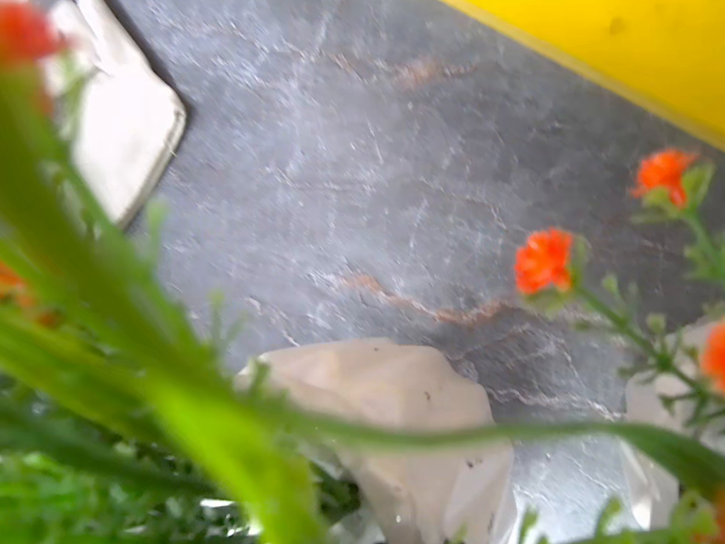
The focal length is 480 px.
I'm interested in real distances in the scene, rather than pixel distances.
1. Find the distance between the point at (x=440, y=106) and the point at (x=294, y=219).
0.090m
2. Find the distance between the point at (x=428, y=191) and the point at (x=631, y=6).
0.104m
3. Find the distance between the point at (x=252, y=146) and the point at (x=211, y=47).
0.063m
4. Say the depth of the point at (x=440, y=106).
0.223m
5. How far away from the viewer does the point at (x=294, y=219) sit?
0.254m
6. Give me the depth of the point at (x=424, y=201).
0.223m
